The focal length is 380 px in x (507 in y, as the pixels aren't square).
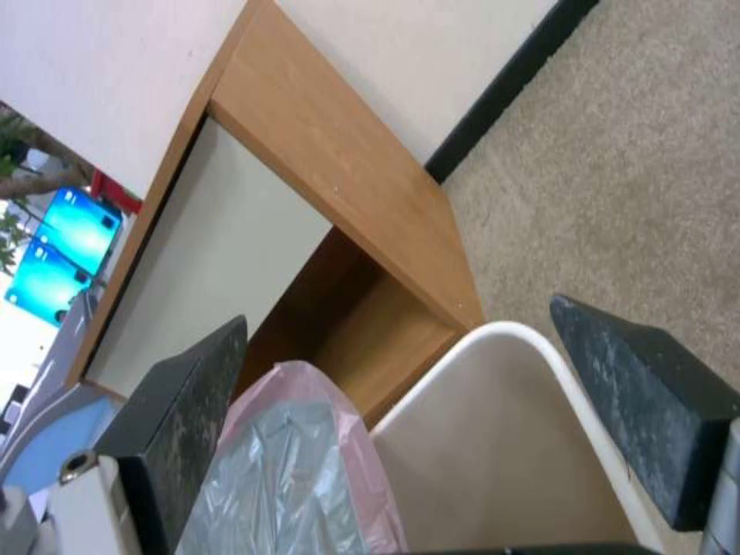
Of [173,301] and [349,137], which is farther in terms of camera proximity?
[349,137]

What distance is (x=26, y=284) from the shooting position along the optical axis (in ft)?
16.497

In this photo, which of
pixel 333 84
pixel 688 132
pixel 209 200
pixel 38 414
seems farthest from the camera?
pixel 38 414

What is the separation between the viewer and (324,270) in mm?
829

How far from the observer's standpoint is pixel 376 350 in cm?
65.0

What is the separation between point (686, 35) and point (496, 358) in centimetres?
52.3

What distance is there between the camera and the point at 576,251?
0.512 meters

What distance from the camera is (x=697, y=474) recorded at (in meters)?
0.072

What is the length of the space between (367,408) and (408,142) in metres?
0.396

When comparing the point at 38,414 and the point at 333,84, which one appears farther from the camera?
the point at 38,414

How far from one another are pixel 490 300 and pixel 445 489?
339mm

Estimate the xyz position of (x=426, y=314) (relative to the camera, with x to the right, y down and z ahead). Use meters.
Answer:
(0.082, 0.036, 0.583)

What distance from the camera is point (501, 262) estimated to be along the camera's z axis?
60.6 centimetres

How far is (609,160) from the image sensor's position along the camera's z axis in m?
0.525

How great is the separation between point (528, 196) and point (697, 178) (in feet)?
0.717

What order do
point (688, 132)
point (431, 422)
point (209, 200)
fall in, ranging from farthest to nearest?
point (688, 132) > point (209, 200) > point (431, 422)

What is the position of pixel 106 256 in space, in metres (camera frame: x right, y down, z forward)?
(-3.911, -0.293, 5.506)

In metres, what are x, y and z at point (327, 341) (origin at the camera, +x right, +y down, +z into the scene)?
(-0.095, 0.093, 0.791)

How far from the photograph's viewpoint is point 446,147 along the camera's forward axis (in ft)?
2.508

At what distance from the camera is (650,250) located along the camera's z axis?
441mm

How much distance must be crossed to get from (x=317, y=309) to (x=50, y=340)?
6.008m

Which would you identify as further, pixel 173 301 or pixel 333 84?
pixel 333 84

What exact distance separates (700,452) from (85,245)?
268.07 inches
